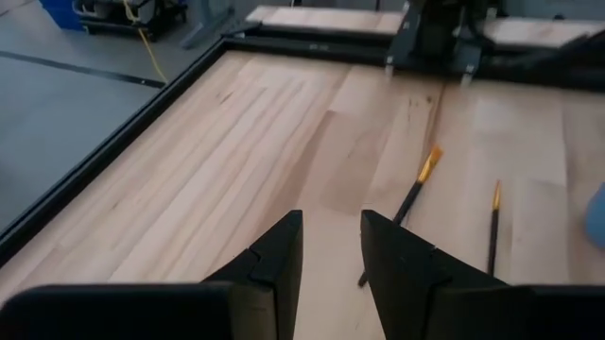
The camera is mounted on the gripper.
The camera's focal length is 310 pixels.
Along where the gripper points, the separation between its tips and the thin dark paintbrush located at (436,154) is 9.5 inches.
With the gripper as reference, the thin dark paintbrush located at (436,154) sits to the right.
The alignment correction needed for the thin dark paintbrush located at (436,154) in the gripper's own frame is 5.5 inches right and 1.7 inches down.
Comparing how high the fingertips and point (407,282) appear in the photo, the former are higher.
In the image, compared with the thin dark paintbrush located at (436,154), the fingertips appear lower.
